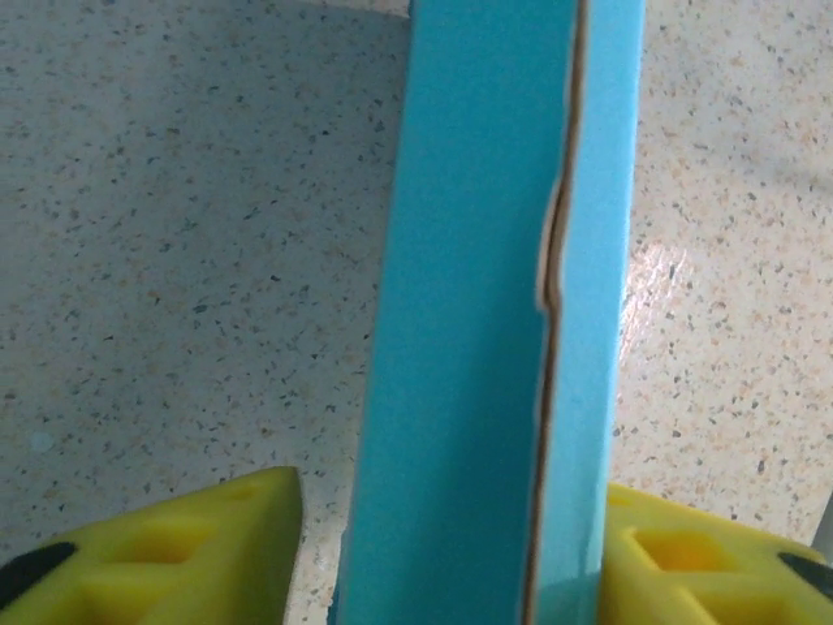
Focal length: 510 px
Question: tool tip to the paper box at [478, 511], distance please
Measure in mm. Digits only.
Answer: 31

